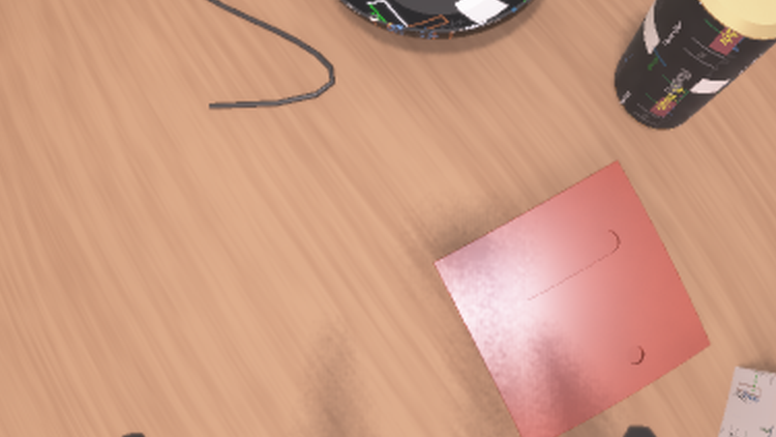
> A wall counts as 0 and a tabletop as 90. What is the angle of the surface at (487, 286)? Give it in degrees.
90
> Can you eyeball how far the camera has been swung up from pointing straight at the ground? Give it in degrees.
11
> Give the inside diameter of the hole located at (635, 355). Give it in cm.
1.0
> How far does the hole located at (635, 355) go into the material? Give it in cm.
0.4
